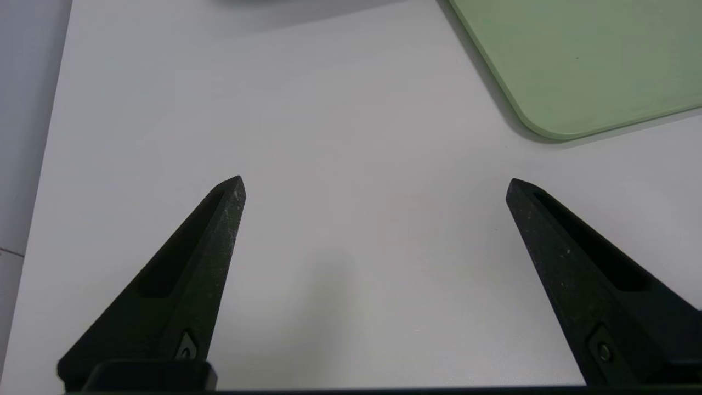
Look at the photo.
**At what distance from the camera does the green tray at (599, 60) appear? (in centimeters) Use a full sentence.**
The estimated depth of the green tray at (599, 60) from the camera is 32.9 centimeters.

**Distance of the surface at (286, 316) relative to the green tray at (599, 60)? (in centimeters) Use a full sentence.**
The actual distance between the green tray at (599, 60) and the surface at (286, 316) is close to 36.0 centimeters.

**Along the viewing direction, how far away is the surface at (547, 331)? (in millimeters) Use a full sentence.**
The surface at (547, 331) has a depth from the camera of 231 millimeters.

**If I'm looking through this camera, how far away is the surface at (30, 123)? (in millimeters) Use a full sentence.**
In this image, the depth of the surface at (30, 123) is roughly 338 millimeters.

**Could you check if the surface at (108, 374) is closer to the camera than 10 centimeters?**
Yes.

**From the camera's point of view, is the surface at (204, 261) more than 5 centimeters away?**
Yes.

